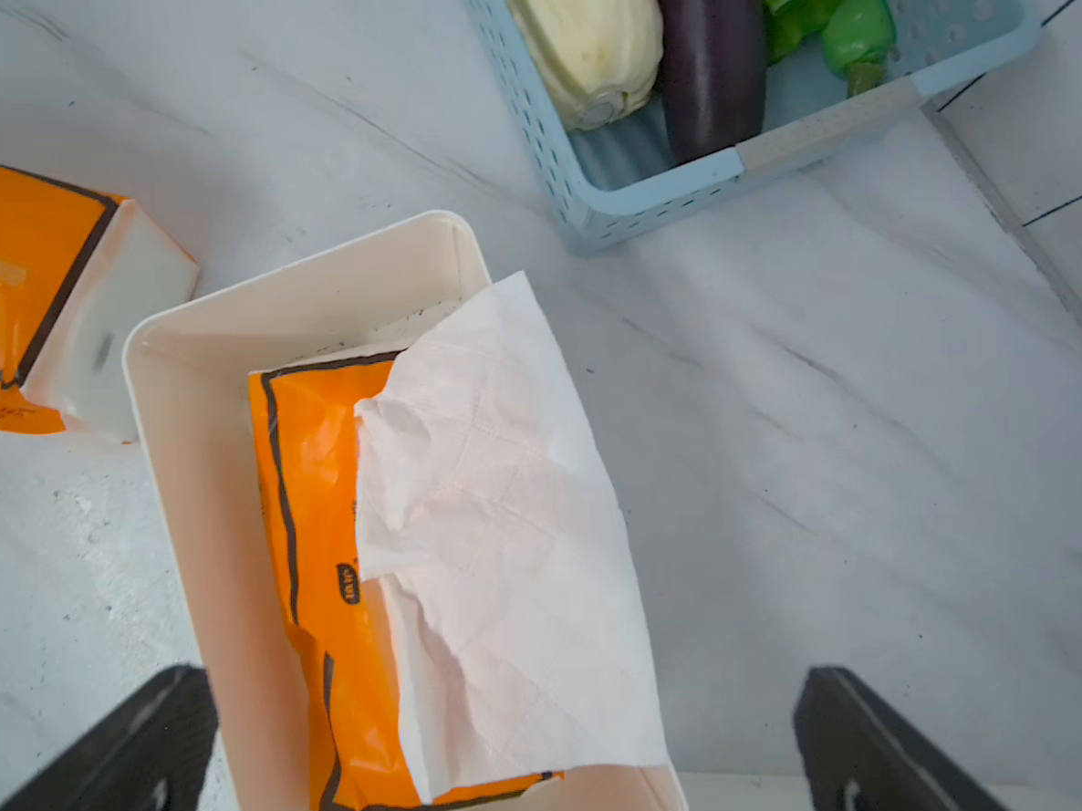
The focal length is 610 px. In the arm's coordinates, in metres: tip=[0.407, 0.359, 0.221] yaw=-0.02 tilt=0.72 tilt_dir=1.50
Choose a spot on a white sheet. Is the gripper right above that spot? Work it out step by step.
White sheet: pixel (496, 525)
Spot straight below the gripper: (494, 608)
Gap right in the picture: about 0.001 m
Gap up in the picture: about 0.024 m
Picture right, in the arm's axes = (cos(yaw), sin(yaw)) = (cos(-0.02), sin(-0.02)) = (1.000, -0.020)
Picture up, in the arm's axes = (-sin(yaw), cos(yaw)) = (0.020, 1.000)
Move = gap right * picture right + gap up * picture up = 0.001 * (1.000, -0.020) + 0.024 * (0.020, 1.000) = (0.001, 0.024) m
New position = tip + move = (0.407, 0.359) + (0.001, 0.024) = (0.408, 0.383) m
Length of the move = sqrt(0.001^2 + 0.024^2) = 0.024 m
Lined up (within 0.02 m)? 0.024 >= 0.02, so no
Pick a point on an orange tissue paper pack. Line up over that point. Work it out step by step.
Orange tissue paper pack: pixel (317, 544)
Spot straight below the gripper: (494, 608)
Gap right in the picture: about -0.061 m
Gap up in the picture: about 0.017 m
Picture right, in the arm's axes = (cos(yaw), sin(yaw)) = (cos(-0.02), sin(-0.02)) = (1.000, -0.020)
Picture up, in the arm's axes = (-sin(yaw), cos(yaw)) = (0.020, 1.000)
Move = gap right * picture right + gap up * picture up = -0.061 * (1.000, -0.020) + 0.017 * (0.020, 1.000) = (-0.061, 0.018) m
New position = tip + move = (0.407, 0.359) + (-0.061, 0.018) = (0.346, 0.377) m
Length of the move = sqrt((-0.061)^2 + 0.018^2) = 0.064 m
Lined up before moving (within 0.02 m)? 0.064 >= 0.02, so no
